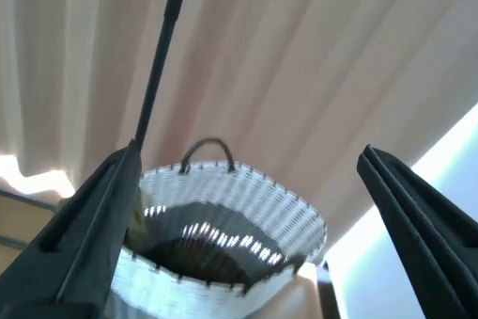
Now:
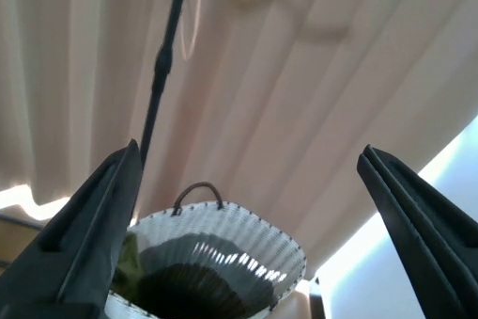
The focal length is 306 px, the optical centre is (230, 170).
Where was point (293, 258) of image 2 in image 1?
[310, 228]
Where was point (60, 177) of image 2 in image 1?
[50, 147]
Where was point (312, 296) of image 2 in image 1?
[320, 284]
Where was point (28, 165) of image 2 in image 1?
[15, 132]
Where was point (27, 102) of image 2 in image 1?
[17, 51]
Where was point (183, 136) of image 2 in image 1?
[190, 96]
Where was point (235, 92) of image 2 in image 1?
[249, 42]
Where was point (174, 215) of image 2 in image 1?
[181, 173]
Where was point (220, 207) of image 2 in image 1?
[231, 169]
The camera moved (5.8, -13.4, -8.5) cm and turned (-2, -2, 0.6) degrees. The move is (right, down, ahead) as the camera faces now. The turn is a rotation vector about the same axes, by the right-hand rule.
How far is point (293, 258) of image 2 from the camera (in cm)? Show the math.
Same point in image 1: (310, 228)
Lens distortion: small
Without the rotation = (310, 228) rotated by (2, 2, -0.6) degrees = (322, 217)
Disparity in y = 217 - 258 = -41 px
Pixels from centre = 217 - 170 = 47 px
Depth = (focal length × move down - pixels from centre × move ahead) / disparity = (306 × (-13.4) - 47 × (-8.5)) / (-41) = (-4100.4 - (-399.5)) / (-41) = -3700.9 / (-41) = 90.3 cm
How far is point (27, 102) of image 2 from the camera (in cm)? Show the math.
Same point in image 1: (17, 51)
Lens distortion: small
Without the rotation = (17, 51) rotated by (2, 2, -0.6) degrees = (28, 44)
Disparity in y = 44 - 102 = -58 px
Pixels from centre = 44 - 170 = -126 px
Depth = (focal length × move down - pixels from centre × move ahead) / disparity = (306 × (-13.4) - (-126) × (-8.5)) / (-58) = (-4100.4 - 1071) / (-58) = -5171.4 / (-58) = 89.2 cm
